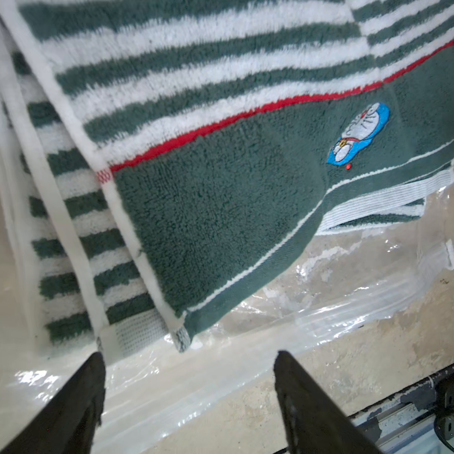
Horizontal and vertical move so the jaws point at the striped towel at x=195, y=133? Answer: right: 0 millimeters and up: 71 millimeters
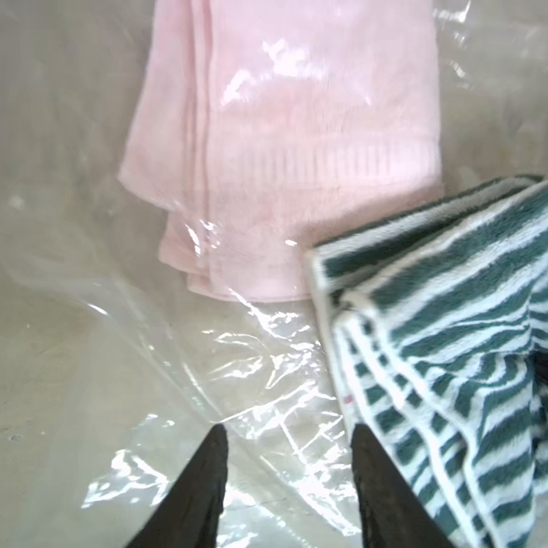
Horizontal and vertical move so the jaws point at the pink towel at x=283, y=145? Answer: left: 5 millimeters and up: 71 millimeters
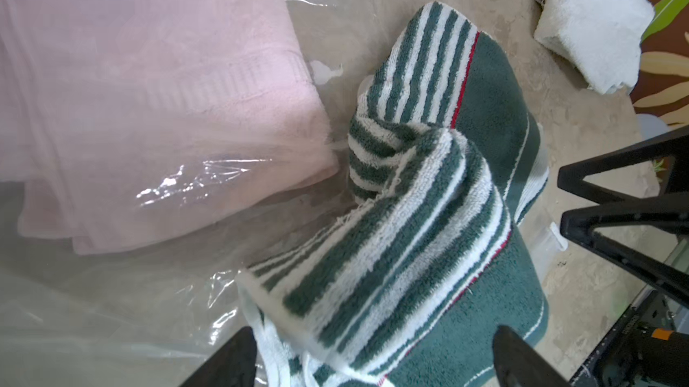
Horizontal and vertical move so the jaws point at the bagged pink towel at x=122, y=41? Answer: left: 145 millimeters and up: 88 millimeters
